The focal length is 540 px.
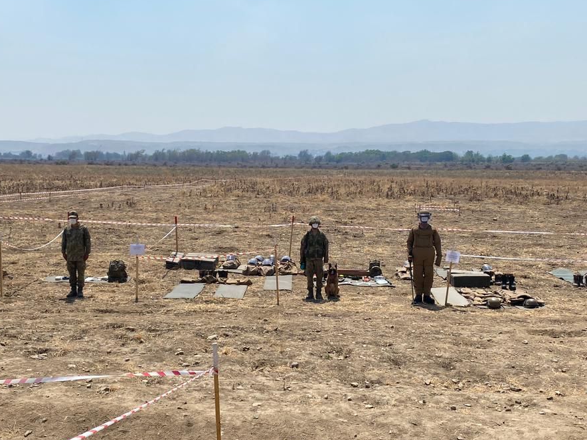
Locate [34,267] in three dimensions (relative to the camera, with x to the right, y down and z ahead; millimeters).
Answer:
(-7114, 1318, 14864)

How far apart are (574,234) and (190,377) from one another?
17.3 meters

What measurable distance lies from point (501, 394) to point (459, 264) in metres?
8.92

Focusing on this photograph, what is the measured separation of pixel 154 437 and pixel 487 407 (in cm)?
407

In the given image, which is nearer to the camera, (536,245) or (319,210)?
(536,245)

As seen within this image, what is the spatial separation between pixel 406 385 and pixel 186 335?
391cm

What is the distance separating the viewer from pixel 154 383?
7307mm

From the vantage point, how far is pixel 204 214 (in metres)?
27.2

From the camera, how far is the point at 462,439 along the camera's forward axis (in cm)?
597

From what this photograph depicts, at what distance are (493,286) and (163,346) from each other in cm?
818

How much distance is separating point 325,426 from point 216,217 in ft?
66.7

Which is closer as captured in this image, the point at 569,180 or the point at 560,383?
the point at 560,383

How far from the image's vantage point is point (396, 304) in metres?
11.7

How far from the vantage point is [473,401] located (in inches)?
274

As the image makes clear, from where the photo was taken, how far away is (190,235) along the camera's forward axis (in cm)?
2062

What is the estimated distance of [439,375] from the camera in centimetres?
782

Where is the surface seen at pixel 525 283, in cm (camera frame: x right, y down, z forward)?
(583, 161, 1369)

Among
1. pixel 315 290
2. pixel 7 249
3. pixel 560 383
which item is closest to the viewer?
pixel 560 383

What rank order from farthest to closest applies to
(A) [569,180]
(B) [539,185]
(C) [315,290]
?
(A) [569,180], (B) [539,185], (C) [315,290]

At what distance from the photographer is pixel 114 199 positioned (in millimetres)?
34352

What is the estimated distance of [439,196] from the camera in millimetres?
37524

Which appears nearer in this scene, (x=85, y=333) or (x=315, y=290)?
(x=85, y=333)

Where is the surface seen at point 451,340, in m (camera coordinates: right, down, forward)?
(2.69, 2.07, 9.27)
